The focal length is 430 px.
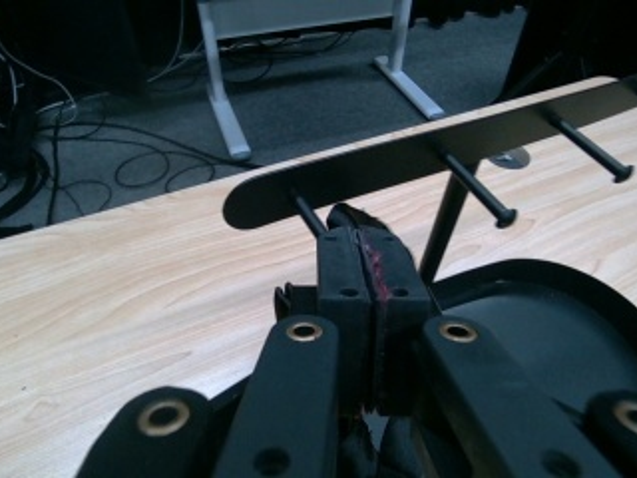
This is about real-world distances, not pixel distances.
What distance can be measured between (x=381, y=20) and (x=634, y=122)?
5.641ft

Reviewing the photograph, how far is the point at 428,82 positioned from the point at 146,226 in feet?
5.492

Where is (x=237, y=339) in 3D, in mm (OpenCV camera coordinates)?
(-60, 75, 322)

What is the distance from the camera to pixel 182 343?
318 millimetres

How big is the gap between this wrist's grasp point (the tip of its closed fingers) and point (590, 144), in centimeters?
13.9

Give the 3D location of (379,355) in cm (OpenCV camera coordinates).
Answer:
(1.2, 2.3, 8.4)

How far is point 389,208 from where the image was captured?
414 millimetres

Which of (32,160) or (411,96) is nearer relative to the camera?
(32,160)

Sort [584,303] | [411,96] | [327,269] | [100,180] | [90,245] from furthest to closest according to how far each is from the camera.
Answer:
[411,96] > [100,180] > [90,245] > [584,303] > [327,269]

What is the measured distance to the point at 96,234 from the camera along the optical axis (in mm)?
384

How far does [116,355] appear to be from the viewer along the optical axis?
12.22 inches

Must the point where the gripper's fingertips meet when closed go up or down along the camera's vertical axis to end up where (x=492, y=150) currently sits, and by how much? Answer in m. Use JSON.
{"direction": "up", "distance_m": 0.046}

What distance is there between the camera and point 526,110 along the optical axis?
0.607 feet

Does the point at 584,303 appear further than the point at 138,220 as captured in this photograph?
No

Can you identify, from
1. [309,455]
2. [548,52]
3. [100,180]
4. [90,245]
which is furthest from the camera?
[548,52]

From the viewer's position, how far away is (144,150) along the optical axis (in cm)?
143.8

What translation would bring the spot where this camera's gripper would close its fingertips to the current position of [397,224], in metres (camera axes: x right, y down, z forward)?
(0.064, -0.020, 0.289)

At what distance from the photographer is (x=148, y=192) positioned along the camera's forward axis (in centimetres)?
130.7

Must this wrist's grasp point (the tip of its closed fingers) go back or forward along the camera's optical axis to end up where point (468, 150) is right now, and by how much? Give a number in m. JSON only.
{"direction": "forward", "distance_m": 0.072}

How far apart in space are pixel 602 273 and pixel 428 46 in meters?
1.918

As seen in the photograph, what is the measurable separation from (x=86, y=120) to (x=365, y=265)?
67.65 inches

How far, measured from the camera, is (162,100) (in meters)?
1.628

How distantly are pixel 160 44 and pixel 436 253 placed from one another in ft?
5.746

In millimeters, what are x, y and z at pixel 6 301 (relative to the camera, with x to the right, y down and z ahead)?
(-248, 50, 336)

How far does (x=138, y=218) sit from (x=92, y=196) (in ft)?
3.381

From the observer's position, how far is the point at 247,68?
5.924 feet

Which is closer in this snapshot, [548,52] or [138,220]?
[138,220]
